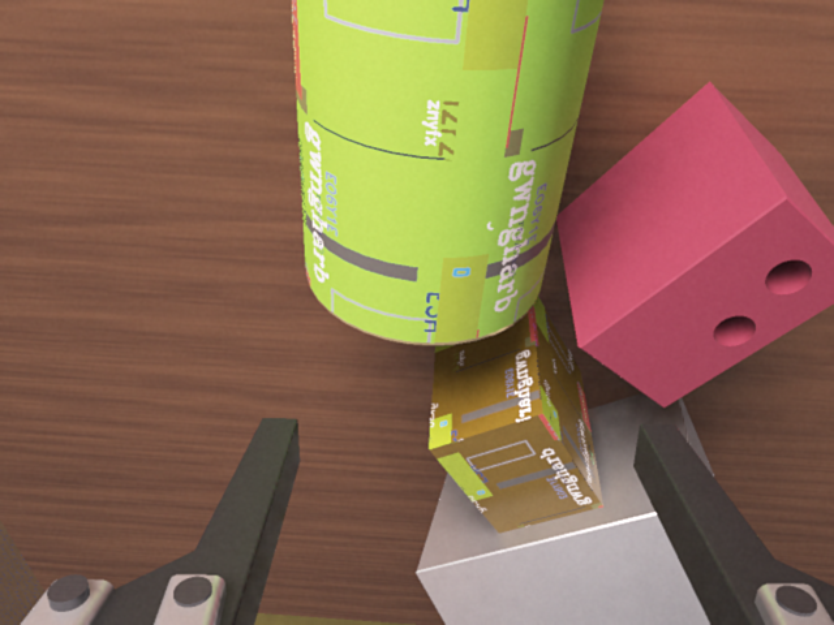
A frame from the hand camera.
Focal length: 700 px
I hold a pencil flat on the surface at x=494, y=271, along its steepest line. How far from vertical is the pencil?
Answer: 59 deg
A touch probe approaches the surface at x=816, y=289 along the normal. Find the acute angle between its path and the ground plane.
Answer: 90 deg
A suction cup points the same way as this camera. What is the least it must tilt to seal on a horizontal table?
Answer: 40 deg
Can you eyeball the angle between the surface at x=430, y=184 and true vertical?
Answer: 89 deg
